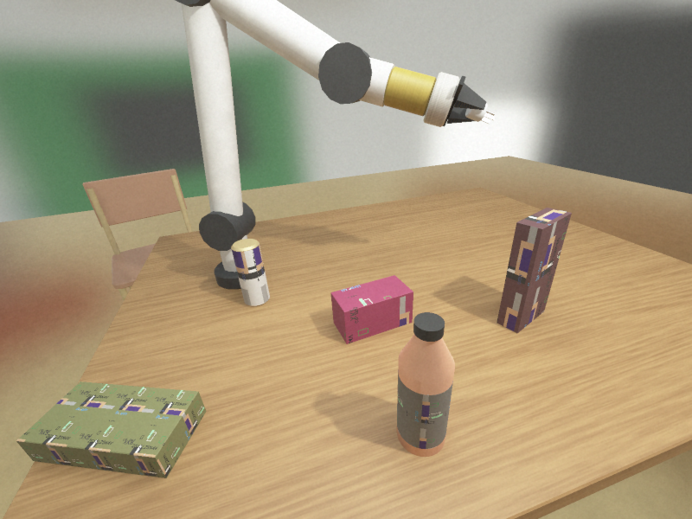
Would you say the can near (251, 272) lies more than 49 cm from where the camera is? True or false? true
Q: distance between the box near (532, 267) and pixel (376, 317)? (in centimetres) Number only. 25
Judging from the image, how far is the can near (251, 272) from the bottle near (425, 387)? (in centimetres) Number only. 41
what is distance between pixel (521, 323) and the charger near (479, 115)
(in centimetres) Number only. 35
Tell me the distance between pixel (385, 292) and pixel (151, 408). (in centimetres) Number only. 37
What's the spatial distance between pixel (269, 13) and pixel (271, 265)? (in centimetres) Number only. 52
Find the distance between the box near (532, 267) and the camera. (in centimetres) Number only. 49
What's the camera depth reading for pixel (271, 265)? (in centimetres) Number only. 83
